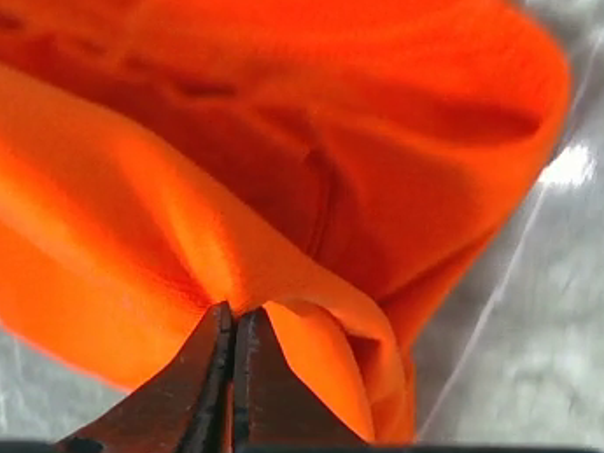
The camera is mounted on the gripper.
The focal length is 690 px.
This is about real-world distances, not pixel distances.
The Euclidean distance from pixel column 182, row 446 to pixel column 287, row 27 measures 17 cm.
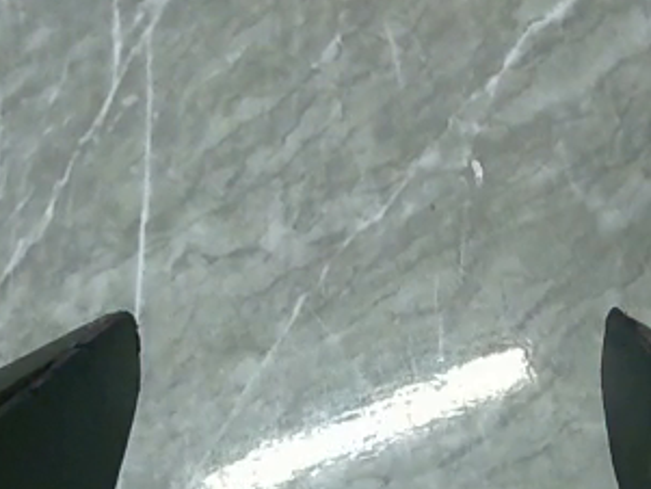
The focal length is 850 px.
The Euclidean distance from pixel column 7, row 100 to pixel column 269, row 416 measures 22 cm.
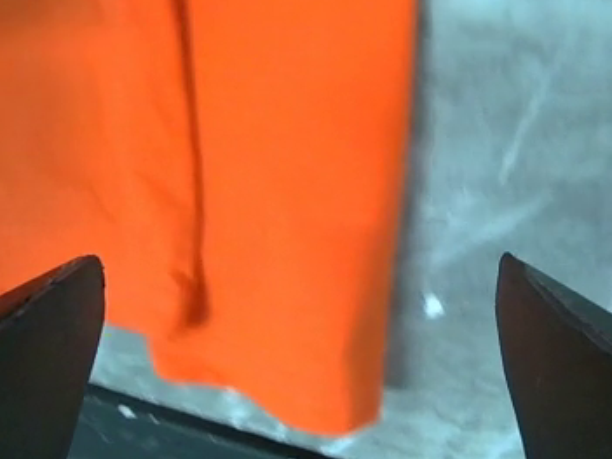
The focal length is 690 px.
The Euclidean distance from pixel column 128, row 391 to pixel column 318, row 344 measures 12 cm.
